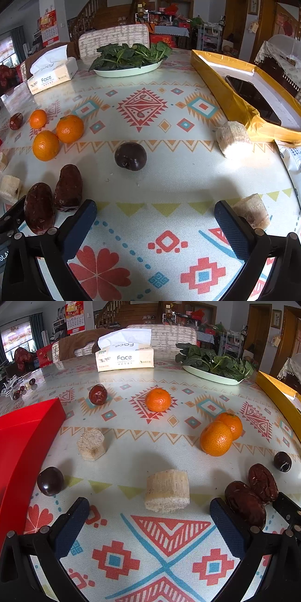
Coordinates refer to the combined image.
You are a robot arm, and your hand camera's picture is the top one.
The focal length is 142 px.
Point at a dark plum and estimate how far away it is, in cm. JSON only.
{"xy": [130, 156], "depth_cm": 12.0}
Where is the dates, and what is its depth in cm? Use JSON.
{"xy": [68, 185], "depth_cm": 10.0}
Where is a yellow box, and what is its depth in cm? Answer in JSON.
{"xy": [245, 102], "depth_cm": 13.6}
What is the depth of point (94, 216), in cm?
10.4
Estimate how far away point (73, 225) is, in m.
0.069
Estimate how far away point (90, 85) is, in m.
0.253
